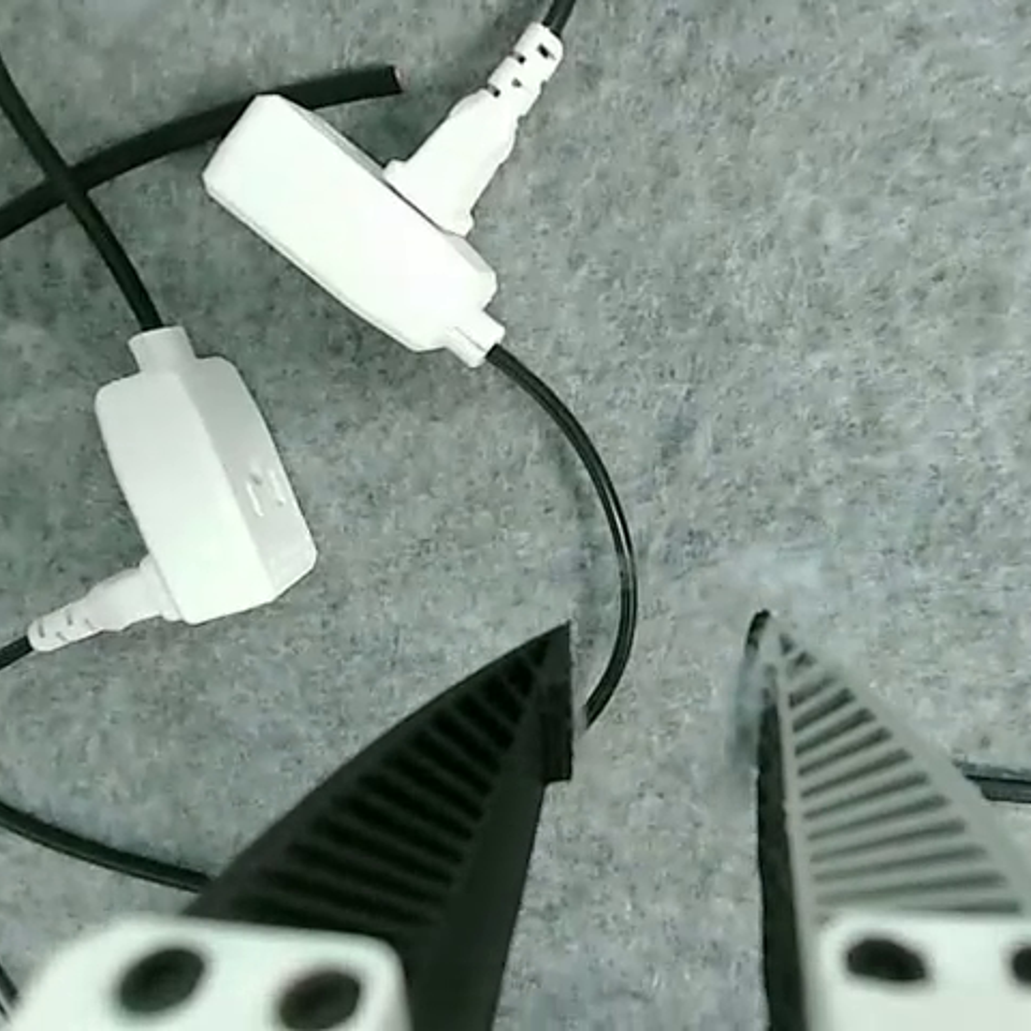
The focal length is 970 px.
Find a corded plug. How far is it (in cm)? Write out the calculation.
Position in the image: (187, 441)
Endpoints: (133, 375), (177, 620)
Size in pixels = √((177 − 133)² + (620 − 375)²) = 249 px
Physical size ≈ 4.7 cm
Depth = focal length × physical size / size in pixels = 970 × 4.7 / 249 = 18.3 cm
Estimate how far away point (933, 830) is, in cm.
9.0
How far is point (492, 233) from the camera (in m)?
0.188
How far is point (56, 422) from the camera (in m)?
0.208
